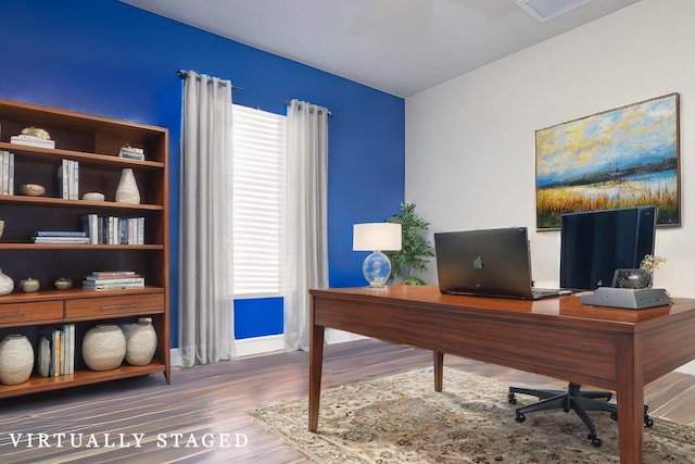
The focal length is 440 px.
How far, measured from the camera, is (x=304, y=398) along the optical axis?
2.76 metres

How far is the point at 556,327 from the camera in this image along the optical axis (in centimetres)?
128

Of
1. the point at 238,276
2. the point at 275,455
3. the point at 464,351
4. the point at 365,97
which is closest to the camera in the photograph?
the point at 464,351

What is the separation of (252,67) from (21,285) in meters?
2.61

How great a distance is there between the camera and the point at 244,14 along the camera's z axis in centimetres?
359

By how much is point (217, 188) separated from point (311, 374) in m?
2.12

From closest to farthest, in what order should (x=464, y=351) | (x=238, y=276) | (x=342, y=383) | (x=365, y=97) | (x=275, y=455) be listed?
(x=464, y=351), (x=275, y=455), (x=342, y=383), (x=238, y=276), (x=365, y=97)

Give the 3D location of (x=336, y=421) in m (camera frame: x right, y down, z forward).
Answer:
(-0.06, 1.03, 2.39)

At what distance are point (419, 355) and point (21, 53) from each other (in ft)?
12.7

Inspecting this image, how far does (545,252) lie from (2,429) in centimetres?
411

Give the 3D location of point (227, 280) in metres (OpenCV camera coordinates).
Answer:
(-1.05, 0.43, 3.82)

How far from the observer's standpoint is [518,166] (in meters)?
4.27

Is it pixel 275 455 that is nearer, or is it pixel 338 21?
pixel 275 455

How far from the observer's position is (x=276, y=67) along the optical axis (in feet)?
14.2

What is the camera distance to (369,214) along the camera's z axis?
5.06 meters

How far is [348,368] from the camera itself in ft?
11.6

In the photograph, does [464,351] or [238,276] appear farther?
[238,276]

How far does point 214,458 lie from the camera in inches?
76.7

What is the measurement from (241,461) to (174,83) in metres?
3.03

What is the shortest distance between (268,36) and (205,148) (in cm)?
118

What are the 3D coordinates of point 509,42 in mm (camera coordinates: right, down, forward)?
(1507, -1753, 4070)

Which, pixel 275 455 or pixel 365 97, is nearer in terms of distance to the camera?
pixel 275 455

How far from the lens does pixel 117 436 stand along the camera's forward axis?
85.7 inches
